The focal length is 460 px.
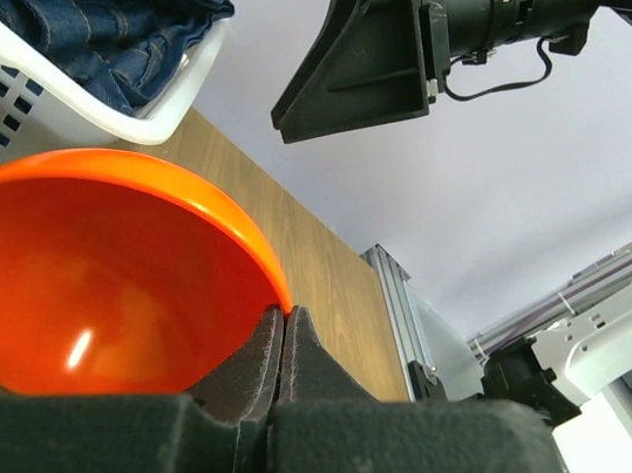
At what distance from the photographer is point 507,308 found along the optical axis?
0.840 metres

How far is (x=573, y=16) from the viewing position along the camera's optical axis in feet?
0.924

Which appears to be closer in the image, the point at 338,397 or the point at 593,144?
the point at 338,397

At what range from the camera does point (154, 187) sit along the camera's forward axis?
0.113 metres

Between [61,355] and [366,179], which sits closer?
[61,355]

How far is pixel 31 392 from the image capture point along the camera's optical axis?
0.543 ft

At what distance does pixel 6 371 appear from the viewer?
161mm

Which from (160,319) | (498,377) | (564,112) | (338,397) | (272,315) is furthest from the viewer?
(564,112)

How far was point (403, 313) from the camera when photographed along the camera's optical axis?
2.229 ft

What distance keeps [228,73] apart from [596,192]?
56.1 centimetres

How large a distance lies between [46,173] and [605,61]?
656mm

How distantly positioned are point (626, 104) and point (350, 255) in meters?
0.412

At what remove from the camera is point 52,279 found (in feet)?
0.546

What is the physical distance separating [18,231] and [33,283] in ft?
0.080

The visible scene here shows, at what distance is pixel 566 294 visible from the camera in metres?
0.792

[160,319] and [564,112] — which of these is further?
[564,112]

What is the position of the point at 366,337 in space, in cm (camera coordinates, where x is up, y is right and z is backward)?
(-11.7, 5.8, -52.6)

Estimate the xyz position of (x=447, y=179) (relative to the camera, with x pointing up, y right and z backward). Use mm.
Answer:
(82, 190, -673)

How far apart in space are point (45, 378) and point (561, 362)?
0.428 meters

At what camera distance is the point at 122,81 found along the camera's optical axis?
246mm

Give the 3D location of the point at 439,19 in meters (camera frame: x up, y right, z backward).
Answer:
(0.114, 0.064, -0.245)

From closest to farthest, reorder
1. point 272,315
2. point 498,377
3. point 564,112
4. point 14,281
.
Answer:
point 272,315
point 14,281
point 498,377
point 564,112

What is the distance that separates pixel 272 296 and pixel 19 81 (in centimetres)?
14.4
